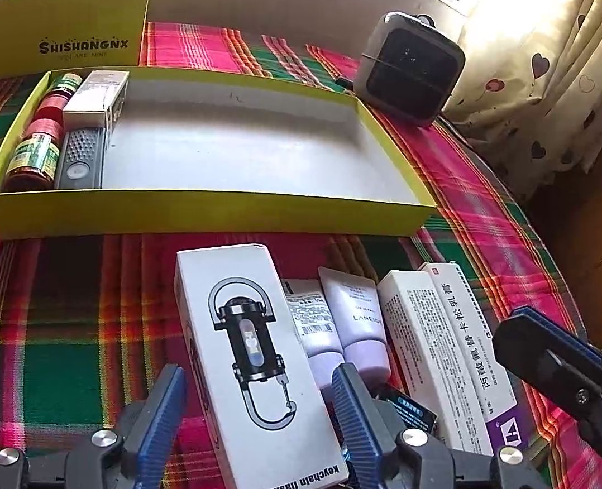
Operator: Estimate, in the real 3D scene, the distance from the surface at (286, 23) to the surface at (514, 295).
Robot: About 23.0 inches.
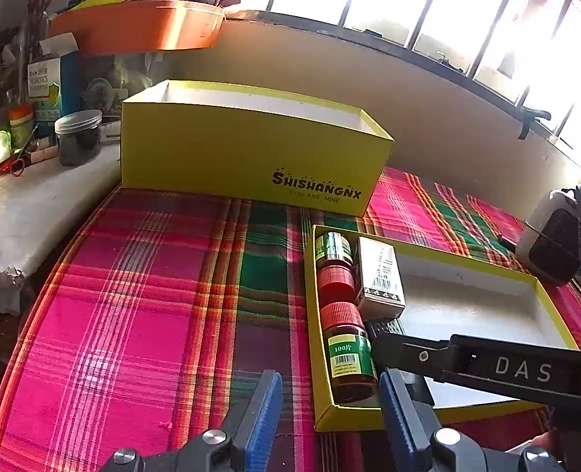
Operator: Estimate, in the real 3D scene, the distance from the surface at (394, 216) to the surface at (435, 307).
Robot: About 5.7 inches.
